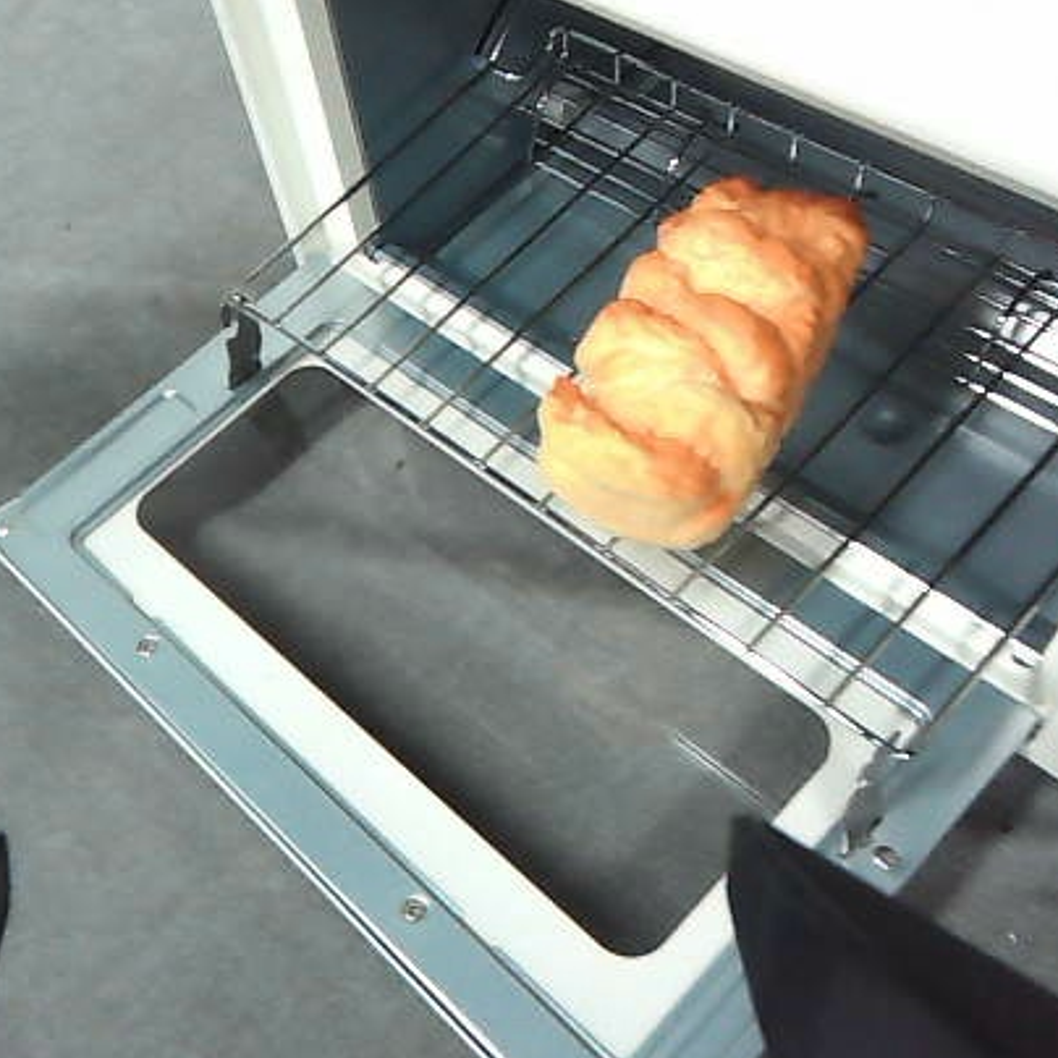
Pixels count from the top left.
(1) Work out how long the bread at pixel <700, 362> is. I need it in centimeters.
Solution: about 10.5 centimeters
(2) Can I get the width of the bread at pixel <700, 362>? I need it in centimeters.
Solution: about 5.3 centimeters
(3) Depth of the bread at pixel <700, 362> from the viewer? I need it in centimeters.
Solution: about 29.0 centimeters
